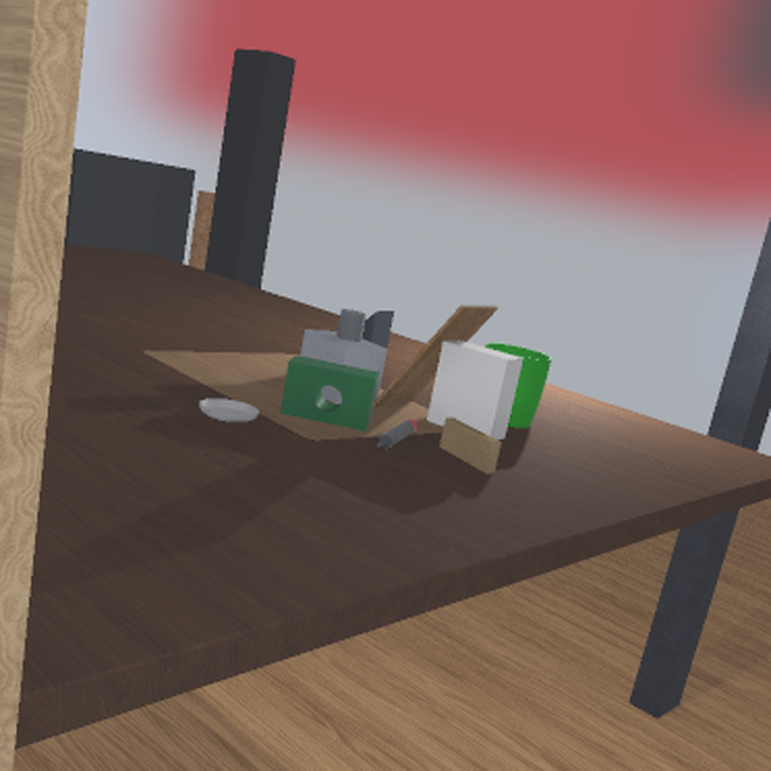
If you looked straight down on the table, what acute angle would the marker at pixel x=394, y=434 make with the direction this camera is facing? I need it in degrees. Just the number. 16
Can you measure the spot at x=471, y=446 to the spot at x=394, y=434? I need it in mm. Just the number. 81
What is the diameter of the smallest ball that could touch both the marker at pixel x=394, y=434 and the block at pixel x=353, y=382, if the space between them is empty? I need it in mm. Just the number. 30
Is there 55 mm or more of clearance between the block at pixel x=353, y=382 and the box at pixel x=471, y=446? Yes
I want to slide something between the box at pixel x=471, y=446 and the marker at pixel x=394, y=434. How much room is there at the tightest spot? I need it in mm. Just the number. 36
